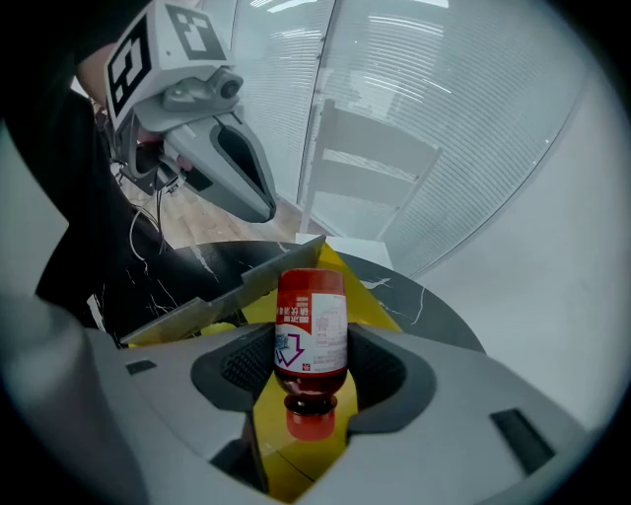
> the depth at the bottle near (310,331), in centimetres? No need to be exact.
7 cm
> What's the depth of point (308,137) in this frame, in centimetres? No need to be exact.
81 cm
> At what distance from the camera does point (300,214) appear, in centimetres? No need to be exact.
128 cm
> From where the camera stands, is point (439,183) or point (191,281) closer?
point (191,281)
